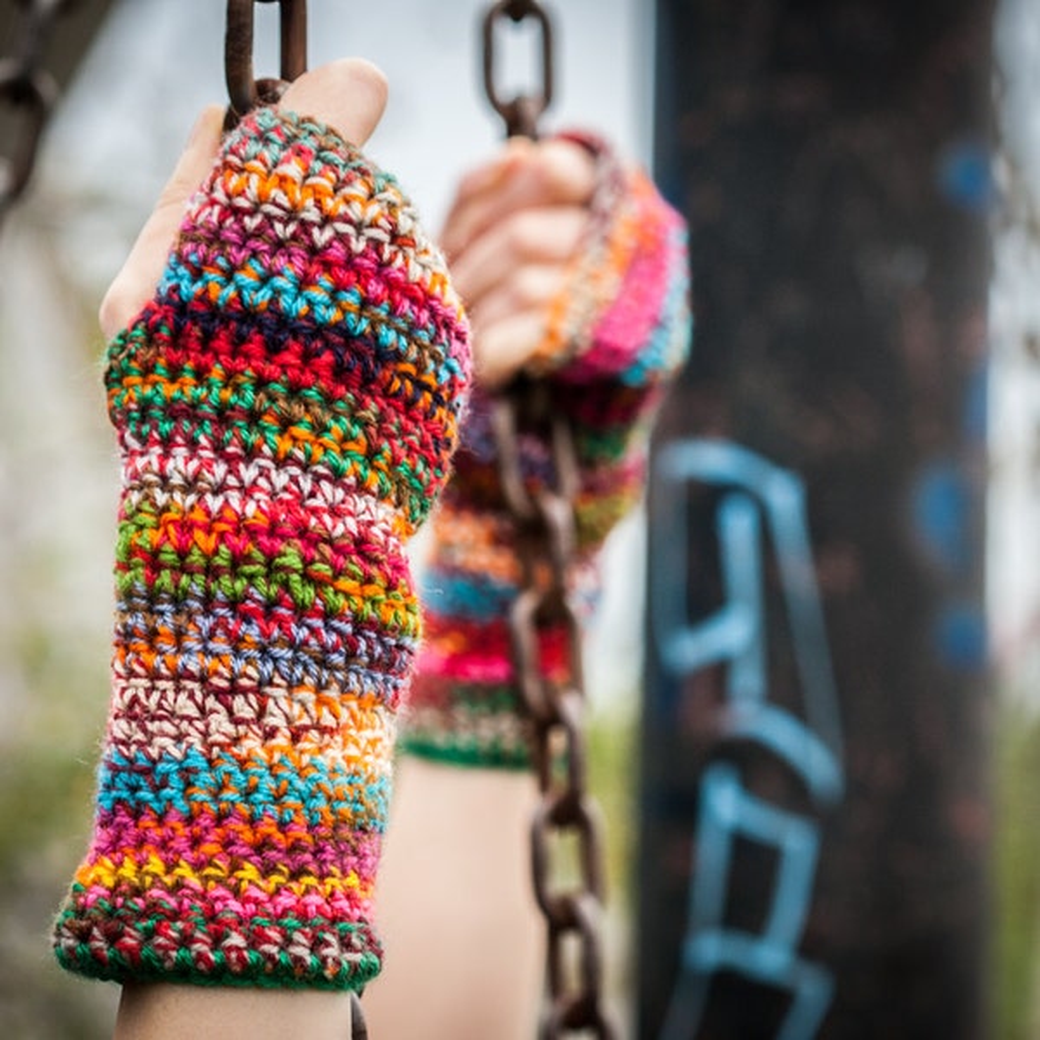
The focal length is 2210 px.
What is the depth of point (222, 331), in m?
0.517
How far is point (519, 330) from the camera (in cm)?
75.1
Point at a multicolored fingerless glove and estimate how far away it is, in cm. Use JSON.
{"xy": [269, 567], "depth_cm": 51.2}
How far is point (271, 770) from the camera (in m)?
0.506
